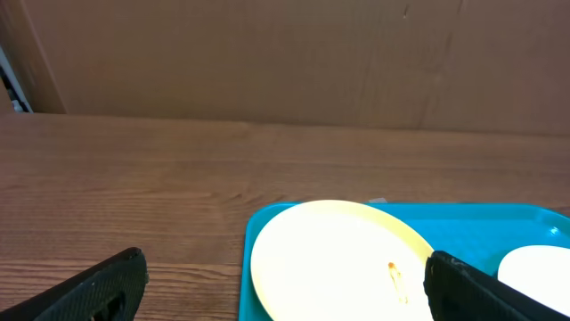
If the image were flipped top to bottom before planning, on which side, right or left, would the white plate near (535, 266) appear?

right

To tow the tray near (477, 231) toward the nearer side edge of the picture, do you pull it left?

no

